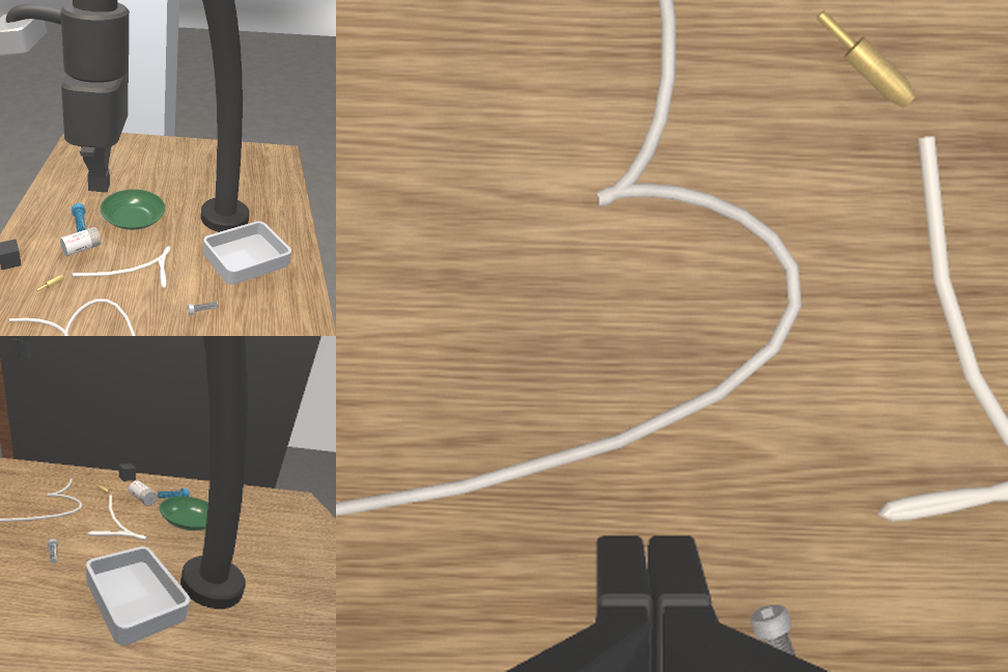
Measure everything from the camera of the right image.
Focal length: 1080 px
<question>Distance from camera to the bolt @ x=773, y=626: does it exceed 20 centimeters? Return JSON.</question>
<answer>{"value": true}</answer>
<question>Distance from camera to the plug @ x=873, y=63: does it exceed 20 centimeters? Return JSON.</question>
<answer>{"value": true}</answer>
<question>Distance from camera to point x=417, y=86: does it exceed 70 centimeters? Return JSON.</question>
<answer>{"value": false}</answer>
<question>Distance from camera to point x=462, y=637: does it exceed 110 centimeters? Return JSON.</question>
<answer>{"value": false}</answer>
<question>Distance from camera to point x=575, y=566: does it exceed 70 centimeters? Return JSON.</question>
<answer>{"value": false}</answer>
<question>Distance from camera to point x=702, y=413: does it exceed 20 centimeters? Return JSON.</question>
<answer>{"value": true}</answer>
